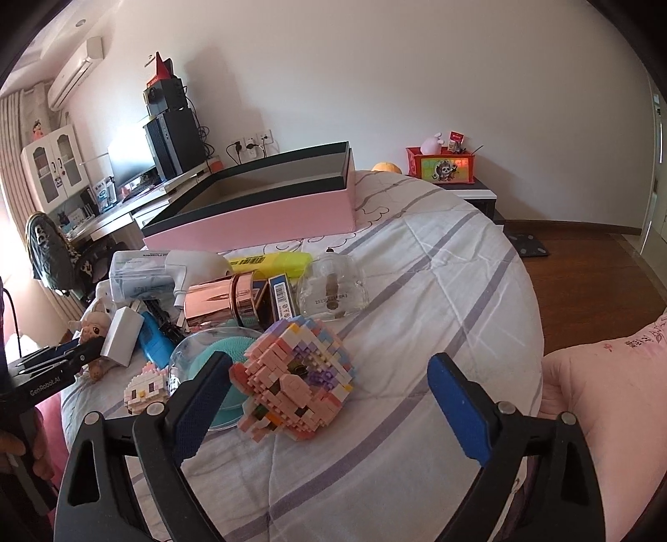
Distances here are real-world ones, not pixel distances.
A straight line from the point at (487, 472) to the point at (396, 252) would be 18.4 centimetres long.
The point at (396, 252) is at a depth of 20.8 centimetres.
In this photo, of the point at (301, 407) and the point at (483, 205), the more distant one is the point at (483, 205).
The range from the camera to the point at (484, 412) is 6.2 centimetres.
